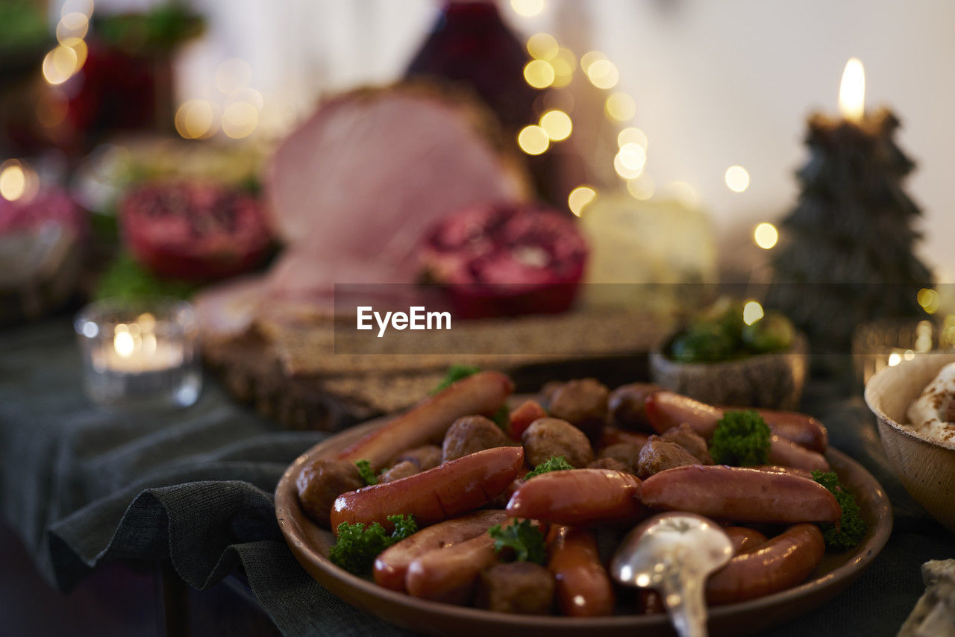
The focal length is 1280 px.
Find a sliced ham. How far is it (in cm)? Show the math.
Position in the image: (365, 198)
Endpoints: (201, 318), (474, 115)
Size in the image = √((474 − 201)² + (318 − 115)²) = 340 px
Physical size ≈ 22.5 cm
Depth = focal length × physical size / size in the image = 1280 × 22.5 / 340 = 84.7 cm
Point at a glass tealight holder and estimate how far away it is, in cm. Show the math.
Position in the image: (139, 353)
Endpoints: (74, 327), (201, 374)
Size in the image = √((201 − 74)² + (374 − 327)²) = 135 px
Physical size ≈ 7.6 cm
Depth = focal length × physical size / size in the image = 1280 × 7.6 / 135 = 72.1 cm
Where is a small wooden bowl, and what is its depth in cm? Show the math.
Position in the image: (737, 377)
Endpoints: (651, 375), (804, 377)
Size in the image = √((804 − 651)² + (377 − 375)²) = 153 px
Physical size ≈ 7.3 cm
Depth = focal length × physical size / size in the image = 1280 × 7.3 / 153 = 61.1 cm
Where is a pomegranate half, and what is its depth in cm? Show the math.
Position in the image: (505, 259)
Endpoints: (421, 257), (586, 261)
Size in the image = √((586 − 421)² + (261 − 257)²) = 165 px
Physical size ≈ 9.7 cm
Depth = focal length × physical size / size in the image = 1280 × 9.7 / 165 = 75.2 cm
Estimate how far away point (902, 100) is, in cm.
70.7
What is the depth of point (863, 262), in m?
0.669
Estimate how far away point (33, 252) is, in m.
0.882
